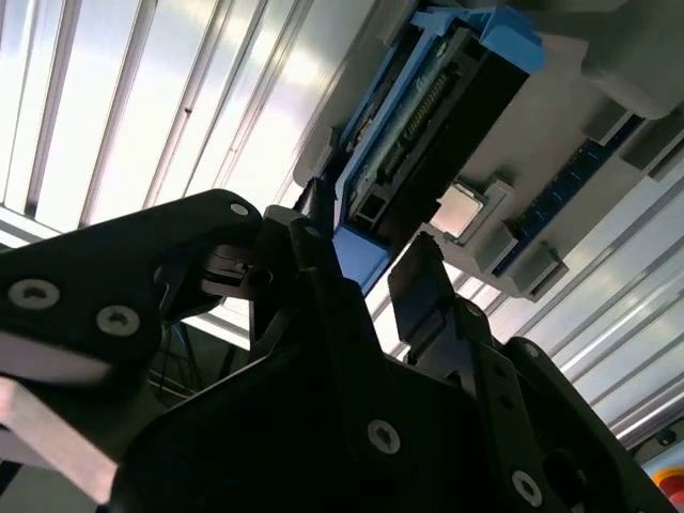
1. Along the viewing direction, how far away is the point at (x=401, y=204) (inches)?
5.5 inches
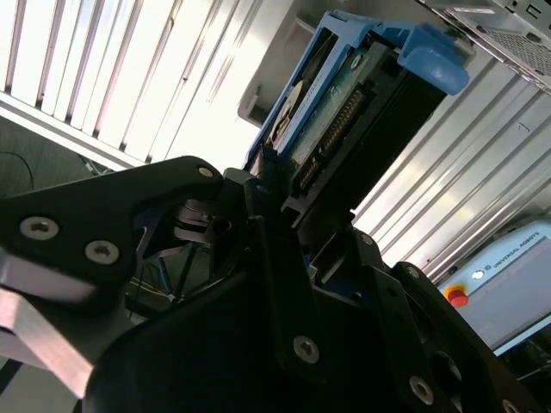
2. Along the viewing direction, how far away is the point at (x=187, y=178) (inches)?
4.0 inches
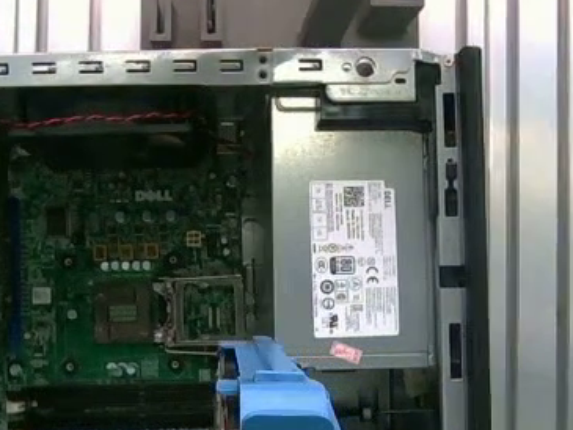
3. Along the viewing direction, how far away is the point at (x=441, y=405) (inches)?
11.8 inches
